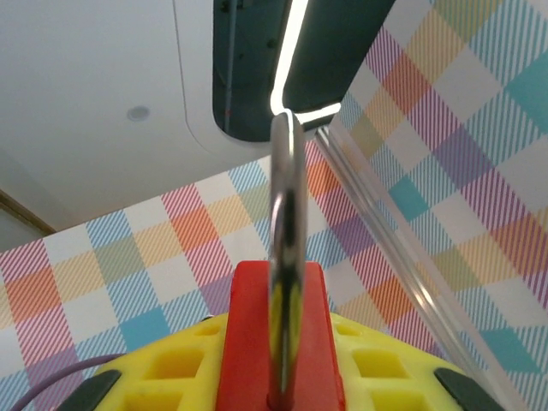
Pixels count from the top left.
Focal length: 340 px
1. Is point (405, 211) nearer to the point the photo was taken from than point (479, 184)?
Nope.
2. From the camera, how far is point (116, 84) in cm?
About 85.4 cm.
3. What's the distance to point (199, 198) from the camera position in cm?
About 64.6 cm.
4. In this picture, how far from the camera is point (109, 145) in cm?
About 103.2 cm.
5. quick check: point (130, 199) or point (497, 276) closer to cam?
Point (497, 276).
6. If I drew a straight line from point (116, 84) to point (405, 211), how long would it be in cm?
About 75.7 cm.
